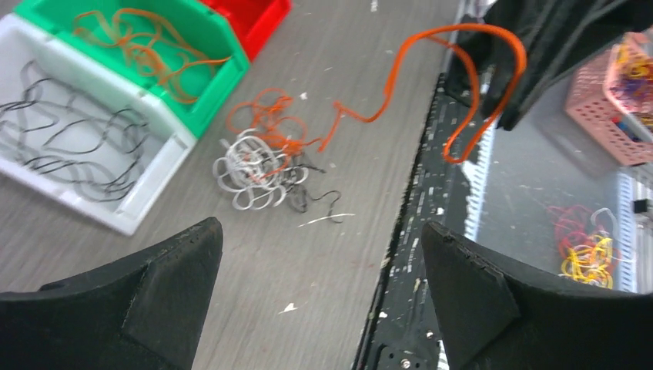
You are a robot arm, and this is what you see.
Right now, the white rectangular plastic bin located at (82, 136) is 33.4 cm from the gripper tips.
